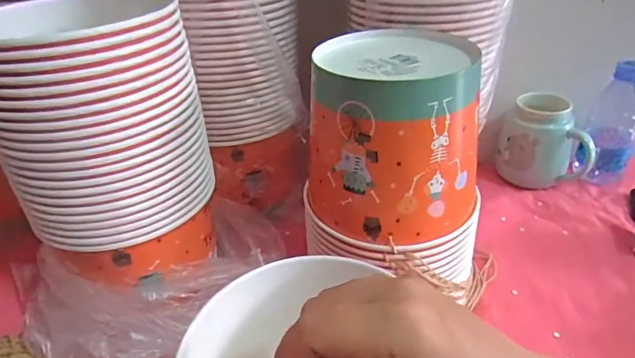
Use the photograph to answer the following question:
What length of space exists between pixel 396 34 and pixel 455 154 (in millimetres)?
132

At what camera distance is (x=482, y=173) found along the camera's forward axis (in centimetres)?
62.7

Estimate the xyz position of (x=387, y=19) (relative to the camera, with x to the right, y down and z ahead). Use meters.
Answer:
(0.067, -0.153, 0.421)

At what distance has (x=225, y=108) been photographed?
1.505ft

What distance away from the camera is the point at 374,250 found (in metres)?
0.353

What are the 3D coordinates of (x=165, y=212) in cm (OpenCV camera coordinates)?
(-13.6, 3.0, 39.2)

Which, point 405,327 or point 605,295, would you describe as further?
point 605,295

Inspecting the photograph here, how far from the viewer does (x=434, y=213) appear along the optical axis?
13.51 inches

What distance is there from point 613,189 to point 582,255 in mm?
163

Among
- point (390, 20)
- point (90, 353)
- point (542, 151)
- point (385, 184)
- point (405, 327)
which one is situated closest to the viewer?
point (405, 327)

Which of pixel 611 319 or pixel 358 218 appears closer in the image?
pixel 358 218

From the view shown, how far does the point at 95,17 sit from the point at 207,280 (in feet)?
0.845

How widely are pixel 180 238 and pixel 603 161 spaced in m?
0.553

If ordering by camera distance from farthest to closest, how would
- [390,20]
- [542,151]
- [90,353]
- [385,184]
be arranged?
[542,151] → [390,20] → [90,353] → [385,184]

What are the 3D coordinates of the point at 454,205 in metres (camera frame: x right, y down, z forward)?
(0.110, 0.021, 0.352)

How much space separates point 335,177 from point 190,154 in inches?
5.80

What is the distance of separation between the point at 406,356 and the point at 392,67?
236mm

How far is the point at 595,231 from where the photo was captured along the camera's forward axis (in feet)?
1.721

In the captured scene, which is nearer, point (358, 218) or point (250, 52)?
point (358, 218)

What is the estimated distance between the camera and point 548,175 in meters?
0.593

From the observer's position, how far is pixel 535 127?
562mm

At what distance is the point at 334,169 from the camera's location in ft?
1.137

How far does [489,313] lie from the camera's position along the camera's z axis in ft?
1.462
